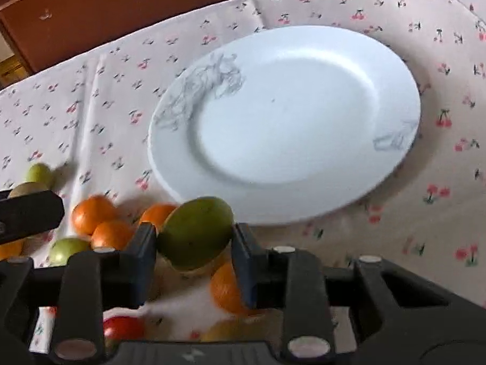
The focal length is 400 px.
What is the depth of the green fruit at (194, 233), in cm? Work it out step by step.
Physical size ≈ 3.0 cm
Edge pixels: (168, 260), (226, 203)
Apparent size = √((226 − 168)² + (260 − 203)²) = 81 px
Distance from the camera = focal length × physical size / apparent size = 400 × 3.0 / 81 = 14.8 cm
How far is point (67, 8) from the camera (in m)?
0.45
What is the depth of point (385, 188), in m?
0.23
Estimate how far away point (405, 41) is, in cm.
31.1
